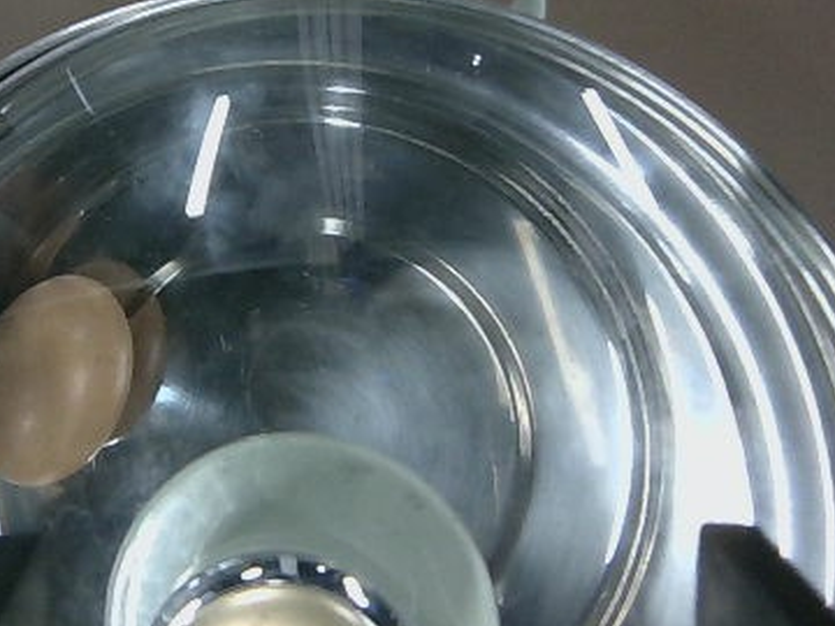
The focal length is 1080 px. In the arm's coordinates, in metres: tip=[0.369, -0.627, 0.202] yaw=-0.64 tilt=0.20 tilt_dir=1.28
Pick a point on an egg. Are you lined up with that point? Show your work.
Egg: at (54, 372)
Where the gripper would land: (363, 519)
Offset right in the image ≈ -0.083 m
Offset up in the image ≈ 0.014 m
Image right, in the arm's axes = (cos(yaw), sin(yaw)) = (cos(-0.64), sin(-0.64)) = (0.802, -0.597)
Image up, in the arm's axes = (-sin(yaw), cos(yaw)) = (0.597, 0.802)
Move = offset right × image right + offset up × image up = -0.083 × (0.802, -0.597) + 0.014 × (0.597, 0.802) = (-0.058, 0.061) m
New position = tip + move = (0.369, -0.627) + (-0.058, 0.061) = (0.311, -0.566) m
Length of the move = √((-0.058)² + 0.061²) = 0.084 m
Lined up (within 0.02 m)? 0.084 ≥ 0.02, so no
